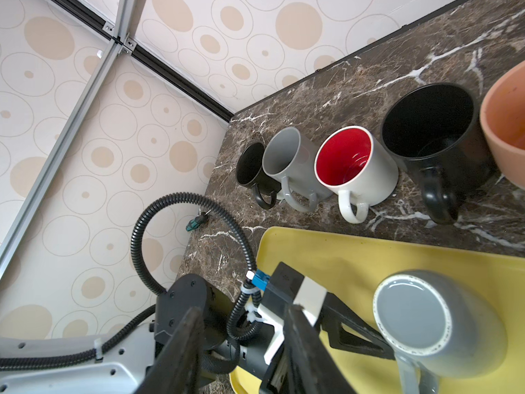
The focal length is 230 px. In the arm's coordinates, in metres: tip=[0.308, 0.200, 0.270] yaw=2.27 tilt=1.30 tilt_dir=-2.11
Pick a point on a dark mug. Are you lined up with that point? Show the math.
Dark mug: pixel (433, 140)
Spot straight below the gripper: (441, 354)
Error right in the picture: about 0.093 m (measured parallel to the ground, though from here the point appears left of the landing spot)
Error up in the picture: about 0.203 m
Picture right, in the arm's axes = (cos(yaw), sin(yaw)) = (cos(2.27), sin(2.27)) = (-0.644, 0.765)
Picture up, in the arm's axes = (-sin(yaw), cos(yaw)) = (-0.765, -0.644)
Move = error right * picture right + error up * picture up = 0.093 * (-0.644, 0.765) + 0.203 * (-0.765, -0.644) = (-0.215, -0.060) m
Target = tip + move = (0.308, 0.200) + (-0.215, -0.060) = (0.093, 0.140) m
Length of the move = sqrt((-0.215)^2 + (-0.060)^2) = 0.223 m
Lined up (within 0.02 m)? 0.223 >= 0.02, so no
